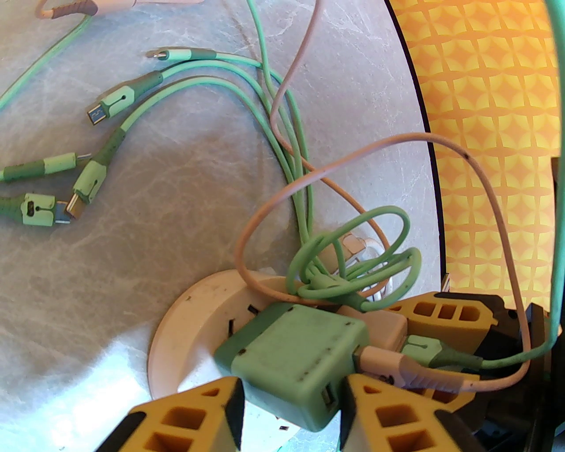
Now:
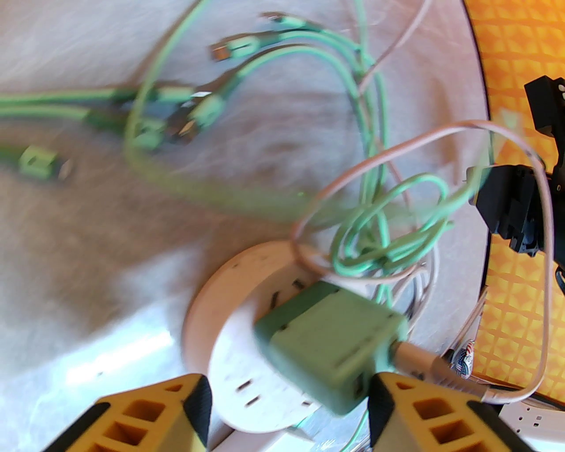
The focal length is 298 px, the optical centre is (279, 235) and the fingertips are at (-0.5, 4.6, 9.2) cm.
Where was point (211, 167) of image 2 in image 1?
[113, 231]
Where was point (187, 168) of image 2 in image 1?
[89, 237]
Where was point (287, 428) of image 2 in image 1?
out of view
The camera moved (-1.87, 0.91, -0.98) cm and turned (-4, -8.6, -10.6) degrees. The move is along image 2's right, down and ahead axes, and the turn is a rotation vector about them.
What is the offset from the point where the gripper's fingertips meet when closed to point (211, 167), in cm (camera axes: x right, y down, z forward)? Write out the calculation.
In image 1: (113, 231)
Lens distortion: too large to triangulate
Depth ~ 12.1 cm
Right of the camera ~ -2.9 cm
Down from the camera ~ -2.9 cm
From the fingertips = (right, down, depth) - fingertips = (-2.9, -2.9, 12.1) - (-0.5, 4.6, 9.2) = (-2.4, -7.5, 2.9) cm
Between the fingers? no
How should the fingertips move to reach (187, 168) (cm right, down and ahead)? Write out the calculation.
In image 1: (89, 237)
Lens distortion: too large to triangulate
Depth ~ 11.4 cm
Right of the camera ~ -3.7 cm
Down from the camera ~ -2.7 cm
From the fingertips = (right, down, depth) - fingertips = (-3.7, -2.7, 11.4) - (-0.5, 4.6, 9.2) = (-3.2, -7.3, 2.2) cm
Between the fingers? no
